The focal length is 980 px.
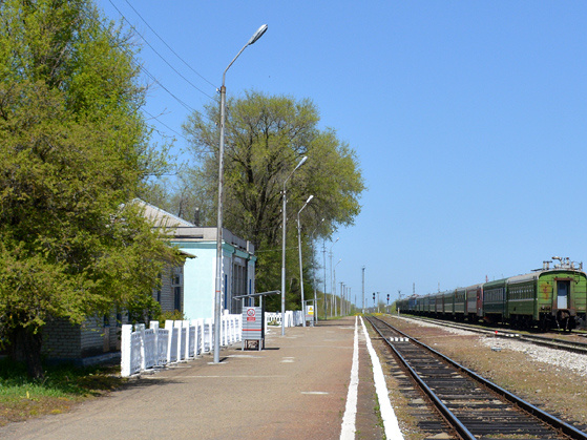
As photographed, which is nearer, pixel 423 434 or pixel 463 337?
pixel 423 434

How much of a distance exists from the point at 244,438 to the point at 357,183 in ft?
197

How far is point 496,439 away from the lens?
1134cm

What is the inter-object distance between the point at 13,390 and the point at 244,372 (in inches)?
284

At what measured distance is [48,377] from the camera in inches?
776

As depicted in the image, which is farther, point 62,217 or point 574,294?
point 574,294

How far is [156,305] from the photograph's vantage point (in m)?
22.7

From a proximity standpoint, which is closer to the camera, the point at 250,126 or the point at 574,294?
the point at 574,294

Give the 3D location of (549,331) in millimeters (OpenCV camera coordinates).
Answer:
(13211, 5772, 49784)

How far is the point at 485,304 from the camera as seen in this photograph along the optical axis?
62588 millimetres

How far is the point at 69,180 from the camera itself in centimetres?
1769

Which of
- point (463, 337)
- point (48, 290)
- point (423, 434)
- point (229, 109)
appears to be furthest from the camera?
point (229, 109)

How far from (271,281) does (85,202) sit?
5093 centimetres

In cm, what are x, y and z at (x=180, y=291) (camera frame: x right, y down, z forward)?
(-446, 285, 4028)

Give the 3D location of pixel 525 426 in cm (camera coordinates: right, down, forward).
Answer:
(294, 263, 1228)

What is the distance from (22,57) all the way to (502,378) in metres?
13.0

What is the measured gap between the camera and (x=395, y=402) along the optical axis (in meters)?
15.7

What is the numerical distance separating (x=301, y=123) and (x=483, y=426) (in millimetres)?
56485

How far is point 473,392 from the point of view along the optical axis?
17.2 m

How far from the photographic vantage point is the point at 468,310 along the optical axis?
229 feet

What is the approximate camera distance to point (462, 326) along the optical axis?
203ft

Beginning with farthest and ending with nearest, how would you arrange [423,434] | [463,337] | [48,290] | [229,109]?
[229,109] → [463,337] → [48,290] → [423,434]

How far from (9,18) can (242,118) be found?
43.9 metres
